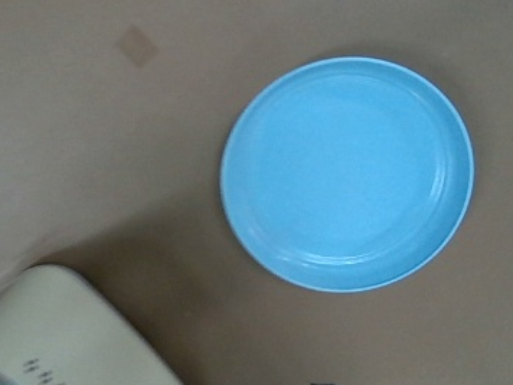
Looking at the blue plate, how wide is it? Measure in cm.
19.9 cm.
